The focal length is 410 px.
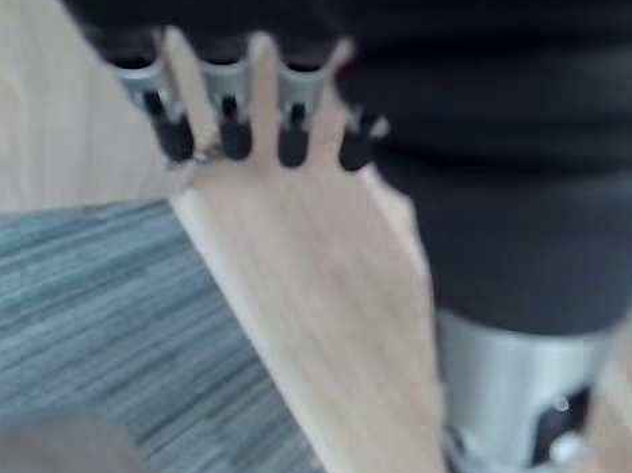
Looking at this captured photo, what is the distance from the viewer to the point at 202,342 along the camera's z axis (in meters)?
0.593

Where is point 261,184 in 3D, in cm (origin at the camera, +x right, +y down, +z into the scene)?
(-9.1, -8.8, 67.7)

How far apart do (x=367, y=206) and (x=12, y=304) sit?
1.916 ft

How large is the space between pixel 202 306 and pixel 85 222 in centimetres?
20.4

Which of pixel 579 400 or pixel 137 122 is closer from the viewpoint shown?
pixel 579 400

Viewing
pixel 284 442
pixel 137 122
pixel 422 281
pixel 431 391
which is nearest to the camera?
pixel 137 122

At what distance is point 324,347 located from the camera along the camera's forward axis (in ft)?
2.072

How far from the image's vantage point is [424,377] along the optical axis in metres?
0.715

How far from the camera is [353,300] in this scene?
0.695 metres

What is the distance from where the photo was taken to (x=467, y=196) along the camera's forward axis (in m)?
0.059

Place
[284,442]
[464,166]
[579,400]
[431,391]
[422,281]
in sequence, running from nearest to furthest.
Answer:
1. [464,166]
2. [579,400]
3. [284,442]
4. [431,391]
5. [422,281]

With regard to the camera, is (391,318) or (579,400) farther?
(391,318)

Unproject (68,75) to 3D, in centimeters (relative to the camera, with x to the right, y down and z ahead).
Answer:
(-18.2, -11.9, 29.2)

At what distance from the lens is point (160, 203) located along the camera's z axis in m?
0.637

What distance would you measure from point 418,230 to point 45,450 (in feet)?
0.634

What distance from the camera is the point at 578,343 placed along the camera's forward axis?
0.091 m

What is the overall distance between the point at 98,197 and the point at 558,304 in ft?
1.766

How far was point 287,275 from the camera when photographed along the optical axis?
64.3 cm

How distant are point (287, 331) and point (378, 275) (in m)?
0.219

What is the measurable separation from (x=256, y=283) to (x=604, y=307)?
55.9 centimetres

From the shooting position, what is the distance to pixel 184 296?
60.3 cm

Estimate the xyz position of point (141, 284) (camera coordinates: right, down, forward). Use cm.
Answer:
(-25.2, 6.8, 57.5)

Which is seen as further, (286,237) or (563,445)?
(286,237)
